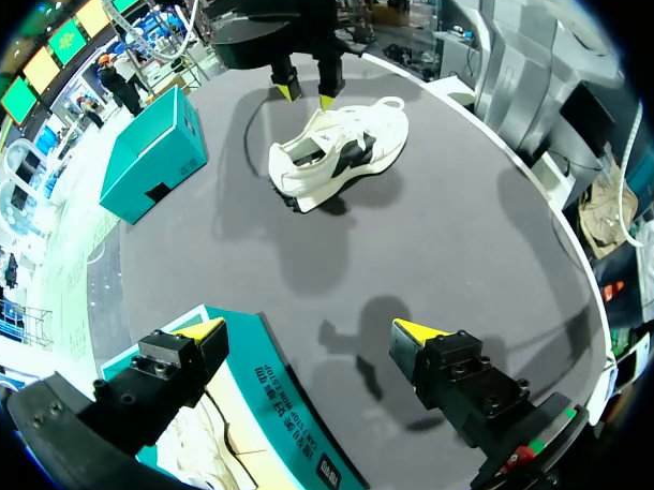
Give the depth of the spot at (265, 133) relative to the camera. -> 485 millimeters
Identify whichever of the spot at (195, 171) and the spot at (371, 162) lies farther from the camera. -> the spot at (195, 171)
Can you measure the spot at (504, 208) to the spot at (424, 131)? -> 236 millimeters
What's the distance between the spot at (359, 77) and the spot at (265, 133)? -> 334 millimeters
